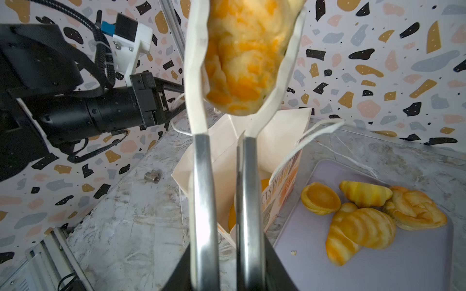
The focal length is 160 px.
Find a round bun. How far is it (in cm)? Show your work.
Location: (320, 199)
Endpoints: (314, 213), (327, 186)
Size in pixels = sqrt((327 - 314)**2 + (213 - 186)**2) = 30 px
Actual size ~ 7.2 cm
Depth = focal length * actual size / size in pixels = 160 * 7.2 / 30 = 38.4 cm
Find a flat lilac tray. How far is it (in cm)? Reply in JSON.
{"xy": [403, 264], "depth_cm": 31.7}
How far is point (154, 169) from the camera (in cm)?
59.3
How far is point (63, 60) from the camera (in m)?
0.181
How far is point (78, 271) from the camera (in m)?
0.431
